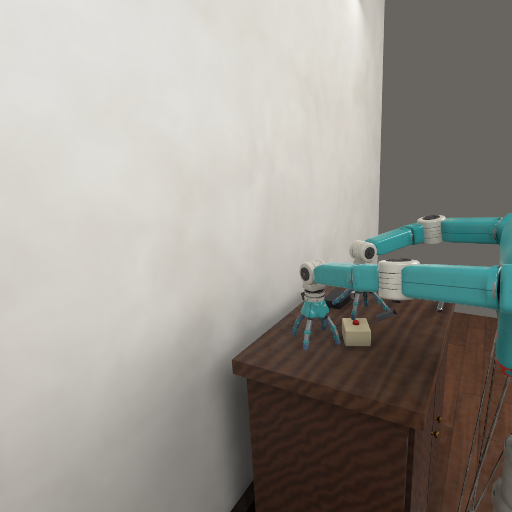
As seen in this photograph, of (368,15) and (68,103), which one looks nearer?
(68,103)

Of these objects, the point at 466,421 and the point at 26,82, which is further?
the point at 466,421

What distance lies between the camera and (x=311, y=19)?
176.7cm

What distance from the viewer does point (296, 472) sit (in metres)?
1.174

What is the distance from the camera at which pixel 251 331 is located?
154.4 cm

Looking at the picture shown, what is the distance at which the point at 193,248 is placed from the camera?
119.3 centimetres

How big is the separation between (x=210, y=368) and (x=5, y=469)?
66.3cm

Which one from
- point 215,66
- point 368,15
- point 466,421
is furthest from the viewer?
point 368,15

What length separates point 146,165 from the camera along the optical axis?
3.290 feet

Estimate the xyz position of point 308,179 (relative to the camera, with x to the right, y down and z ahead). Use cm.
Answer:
(26.4, -38.4, 189.4)

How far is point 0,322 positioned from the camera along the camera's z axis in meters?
0.729

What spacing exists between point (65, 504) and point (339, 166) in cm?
201.0

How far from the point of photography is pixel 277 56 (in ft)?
5.027

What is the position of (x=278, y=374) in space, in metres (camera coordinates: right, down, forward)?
(0.064, 0.339, 1.078)

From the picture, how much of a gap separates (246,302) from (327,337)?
369 millimetres

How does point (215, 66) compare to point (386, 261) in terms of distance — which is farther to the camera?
point (215, 66)

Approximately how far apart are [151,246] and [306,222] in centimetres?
104.2

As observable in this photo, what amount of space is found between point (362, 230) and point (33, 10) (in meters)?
2.413

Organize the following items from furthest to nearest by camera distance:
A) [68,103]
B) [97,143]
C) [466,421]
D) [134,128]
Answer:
[466,421] > [134,128] > [97,143] > [68,103]

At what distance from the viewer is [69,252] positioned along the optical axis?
838 mm

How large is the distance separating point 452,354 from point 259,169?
2.181 metres

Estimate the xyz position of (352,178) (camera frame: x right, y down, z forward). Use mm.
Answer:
(637, -512, 2488)

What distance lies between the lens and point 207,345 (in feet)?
4.262
